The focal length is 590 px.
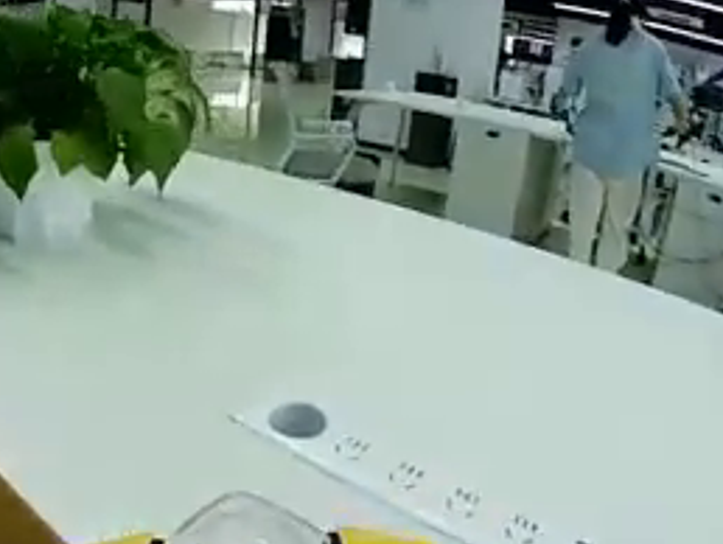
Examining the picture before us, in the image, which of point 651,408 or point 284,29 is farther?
point 284,29

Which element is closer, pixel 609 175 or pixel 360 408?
pixel 360 408

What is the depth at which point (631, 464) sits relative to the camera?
15.70 inches

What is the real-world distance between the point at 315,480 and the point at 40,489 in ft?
0.54

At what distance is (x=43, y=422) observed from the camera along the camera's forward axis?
1.114 ft

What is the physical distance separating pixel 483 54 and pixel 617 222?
3.40 m

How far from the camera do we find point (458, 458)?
0.39m

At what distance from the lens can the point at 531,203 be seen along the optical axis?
310.3 cm

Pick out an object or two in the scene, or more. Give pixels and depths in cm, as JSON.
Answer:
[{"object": "flat white power strip", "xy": [452, 503], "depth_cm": 34.3}, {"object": "leafy potted plant", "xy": [51, 116], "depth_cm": 53.3}]

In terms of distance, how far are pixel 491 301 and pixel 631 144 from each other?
2.03 m

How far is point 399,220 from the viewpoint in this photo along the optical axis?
899mm

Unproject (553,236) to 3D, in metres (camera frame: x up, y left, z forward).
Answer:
(0.201, -1.124, 3.310)

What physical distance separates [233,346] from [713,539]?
16.01 inches

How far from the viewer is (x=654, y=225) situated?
2656mm

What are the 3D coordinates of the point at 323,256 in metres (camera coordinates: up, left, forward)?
(0.019, 0.045, 0.708)

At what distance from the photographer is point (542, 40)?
19.299 feet

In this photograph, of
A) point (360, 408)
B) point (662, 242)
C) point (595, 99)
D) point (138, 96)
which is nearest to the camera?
point (360, 408)

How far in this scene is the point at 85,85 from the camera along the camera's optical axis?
0.54 m
